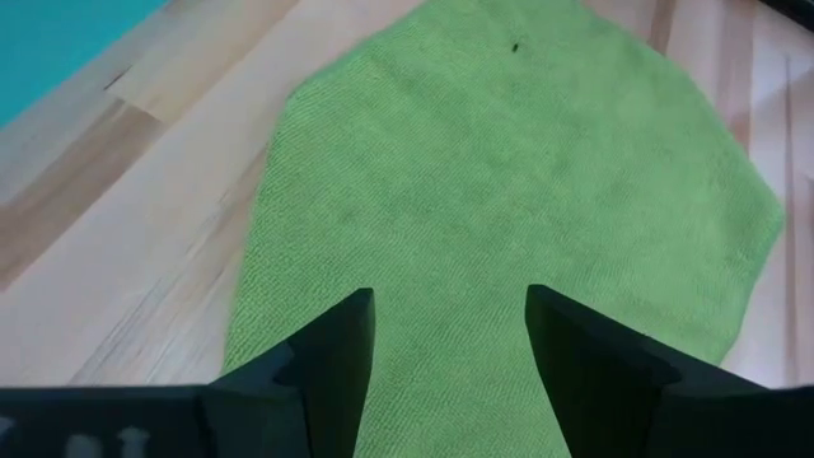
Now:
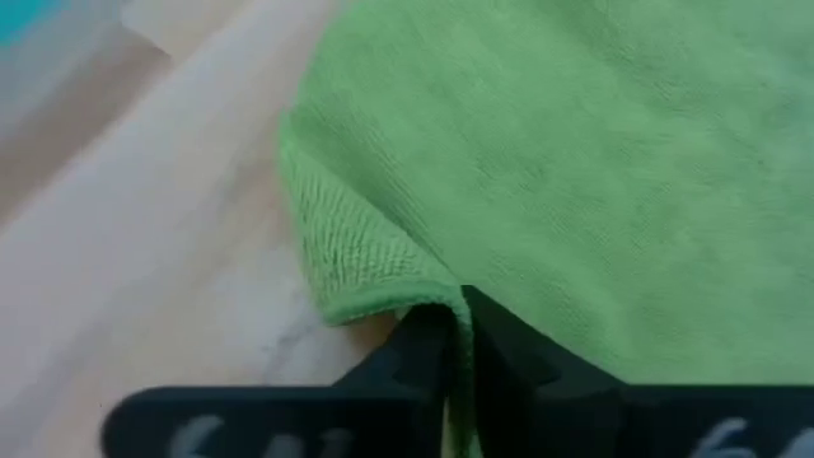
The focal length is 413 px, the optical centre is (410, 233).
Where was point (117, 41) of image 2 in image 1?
[119, 110]
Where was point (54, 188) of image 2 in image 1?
[86, 222]
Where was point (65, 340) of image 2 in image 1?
[114, 327]
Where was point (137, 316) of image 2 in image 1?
[166, 307]
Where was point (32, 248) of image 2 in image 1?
[77, 266]
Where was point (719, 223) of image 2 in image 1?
[536, 227]
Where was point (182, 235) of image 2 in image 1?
[191, 251]
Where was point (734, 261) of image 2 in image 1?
[545, 249]
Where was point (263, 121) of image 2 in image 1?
[240, 169]
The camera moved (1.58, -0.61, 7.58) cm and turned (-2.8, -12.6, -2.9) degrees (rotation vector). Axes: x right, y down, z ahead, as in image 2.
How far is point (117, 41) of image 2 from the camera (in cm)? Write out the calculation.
Match in image 1: (119, 110)
Lens distortion: small
Without the rotation = (119, 110) rotated by (2.8, 12.6, 2.9) degrees = (241, 92)
Disparity in x = 241 - 117 = 124 px
Pixels from centre = 241 - 410 = -169 px
Depth = (focal length * move right - pixels from centre * move ahead) / disparity = (413 * 1.58 - (-169) * 7.58) / 124 = (652.54 - (-1281.02)) / 124 = 1933.56 / 124 = 15.6 cm
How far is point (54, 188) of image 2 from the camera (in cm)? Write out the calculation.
Match in image 1: (86, 222)
Lens distortion: small
Without the rotation = (86, 222) rotated by (2.8, 12.6, 2.9) degrees = (213, 192)
Disparity in x = 213 - 54 = 159 px
Pixels from centre = 213 - 410 = -197 px
Depth = (focal length * move right - pixels from centre * move ahead) / disparity = (413 * 1.58 - (-197) * 7.58) / 159 = (652.54 - (-1493.26)) / 159 = 2145.8 / 159 = 13.5 cm
